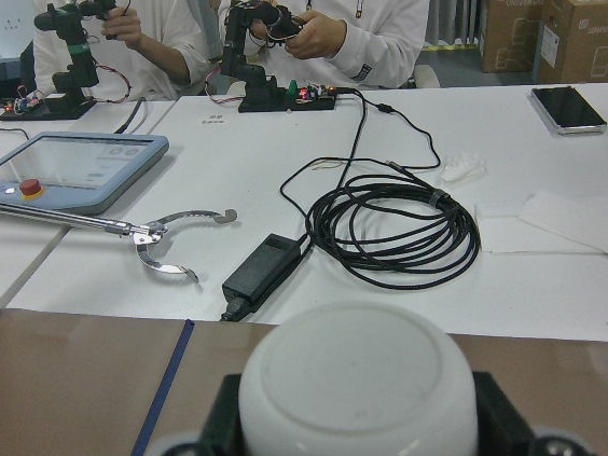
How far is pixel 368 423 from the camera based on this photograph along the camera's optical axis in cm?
11.0

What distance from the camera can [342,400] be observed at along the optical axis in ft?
0.382

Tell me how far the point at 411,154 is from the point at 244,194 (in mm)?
284

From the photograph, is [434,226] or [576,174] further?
[576,174]

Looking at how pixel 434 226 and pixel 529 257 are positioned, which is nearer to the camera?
pixel 529 257

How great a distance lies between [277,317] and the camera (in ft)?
1.921

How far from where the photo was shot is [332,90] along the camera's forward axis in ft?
3.349

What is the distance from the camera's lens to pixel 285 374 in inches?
4.96

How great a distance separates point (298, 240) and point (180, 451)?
1.797 ft

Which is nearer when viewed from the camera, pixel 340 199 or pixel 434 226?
pixel 434 226

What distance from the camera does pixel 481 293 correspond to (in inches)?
22.88

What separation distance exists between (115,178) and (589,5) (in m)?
2.178

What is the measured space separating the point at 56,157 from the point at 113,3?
0.432 m

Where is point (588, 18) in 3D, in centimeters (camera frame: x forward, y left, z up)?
(212.5, -124.0, 91.4)

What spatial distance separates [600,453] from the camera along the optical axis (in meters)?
0.353

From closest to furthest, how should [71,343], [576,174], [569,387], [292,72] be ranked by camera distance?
[569,387] → [71,343] → [576,174] → [292,72]

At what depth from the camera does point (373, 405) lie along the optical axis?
4.49 inches

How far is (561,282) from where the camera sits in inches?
22.68

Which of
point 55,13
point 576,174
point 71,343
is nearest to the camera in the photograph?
point 71,343

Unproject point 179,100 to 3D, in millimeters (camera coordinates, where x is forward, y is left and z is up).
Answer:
(1116, 276, 283)

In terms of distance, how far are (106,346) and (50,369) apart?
5.1 centimetres

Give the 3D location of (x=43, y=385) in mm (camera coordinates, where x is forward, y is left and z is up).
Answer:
(459, 233, -141)

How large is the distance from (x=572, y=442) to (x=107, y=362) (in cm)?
44.2
